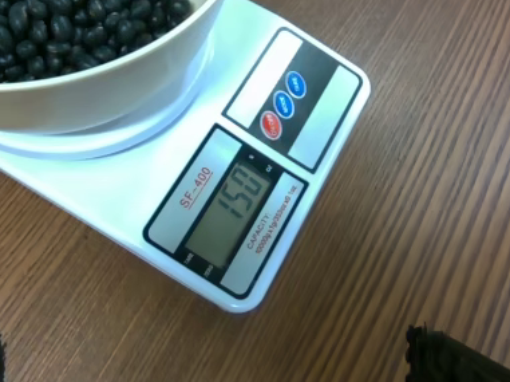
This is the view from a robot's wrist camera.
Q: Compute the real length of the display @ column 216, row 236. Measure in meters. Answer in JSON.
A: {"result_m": 0.050}
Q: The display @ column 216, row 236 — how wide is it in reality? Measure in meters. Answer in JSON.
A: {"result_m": 0.020}
